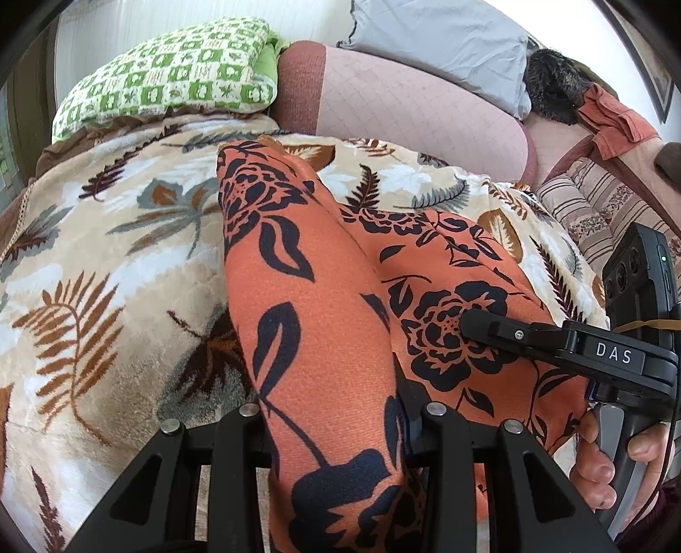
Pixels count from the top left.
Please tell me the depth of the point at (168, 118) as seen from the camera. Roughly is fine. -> about 31 cm
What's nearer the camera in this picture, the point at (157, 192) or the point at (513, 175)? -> the point at (157, 192)
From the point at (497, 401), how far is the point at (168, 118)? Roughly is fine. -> about 55 cm
